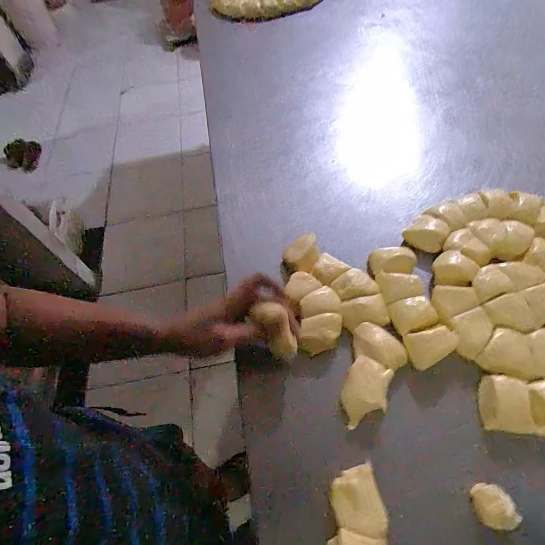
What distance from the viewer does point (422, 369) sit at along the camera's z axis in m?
0.364

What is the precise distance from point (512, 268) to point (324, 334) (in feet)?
0.778

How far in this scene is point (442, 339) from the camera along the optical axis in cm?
36.4

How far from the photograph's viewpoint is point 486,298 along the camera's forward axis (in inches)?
14.93

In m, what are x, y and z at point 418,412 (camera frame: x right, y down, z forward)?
(0.156, 0.149, 0.353)

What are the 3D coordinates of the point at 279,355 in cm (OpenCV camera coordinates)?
(0.7, 8.7, 34.8)

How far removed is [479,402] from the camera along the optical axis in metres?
0.341

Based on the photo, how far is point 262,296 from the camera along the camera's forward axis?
34.4 centimetres

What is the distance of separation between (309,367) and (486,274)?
0.239m

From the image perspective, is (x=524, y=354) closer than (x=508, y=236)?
Yes

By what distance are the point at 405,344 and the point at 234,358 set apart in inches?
7.51

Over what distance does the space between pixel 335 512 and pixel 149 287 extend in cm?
26.5

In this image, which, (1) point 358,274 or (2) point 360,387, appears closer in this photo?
(2) point 360,387

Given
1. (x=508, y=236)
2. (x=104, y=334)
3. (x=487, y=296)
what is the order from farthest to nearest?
1. (x=508, y=236)
2. (x=487, y=296)
3. (x=104, y=334)

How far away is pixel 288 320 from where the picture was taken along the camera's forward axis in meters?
0.351

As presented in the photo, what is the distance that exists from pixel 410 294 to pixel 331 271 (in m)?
0.096

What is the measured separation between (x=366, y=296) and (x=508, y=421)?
0.184 m

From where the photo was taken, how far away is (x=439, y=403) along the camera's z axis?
35.1 centimetres

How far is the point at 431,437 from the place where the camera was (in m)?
0.342

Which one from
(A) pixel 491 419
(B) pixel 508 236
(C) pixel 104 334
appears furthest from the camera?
(B) pixel 508 236

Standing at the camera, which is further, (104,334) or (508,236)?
(508,236)

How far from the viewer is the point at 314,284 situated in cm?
40.8

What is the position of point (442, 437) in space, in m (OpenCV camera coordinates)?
(0.174, 0.170, 0.340)
